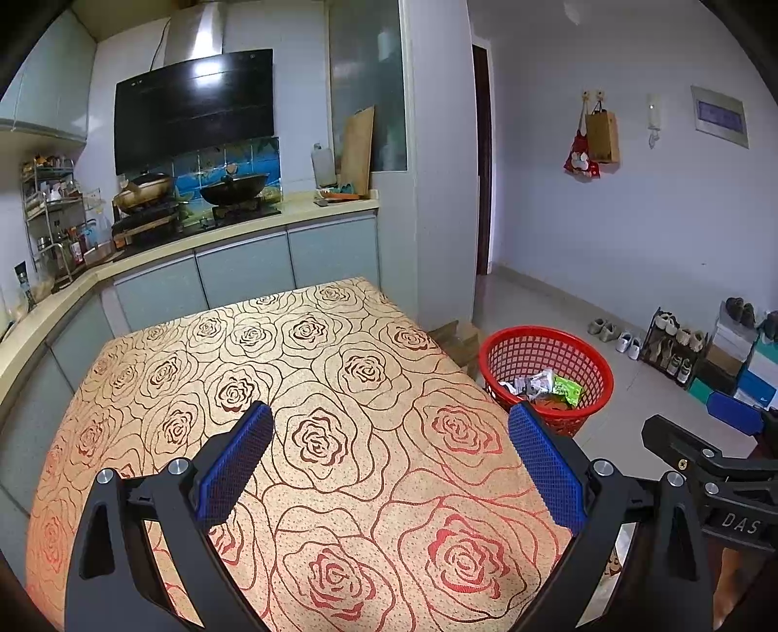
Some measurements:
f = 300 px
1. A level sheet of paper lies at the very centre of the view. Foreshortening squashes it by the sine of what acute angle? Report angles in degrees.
roughly 28 degrees
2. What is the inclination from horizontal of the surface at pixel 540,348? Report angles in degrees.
roughly 81 degrees
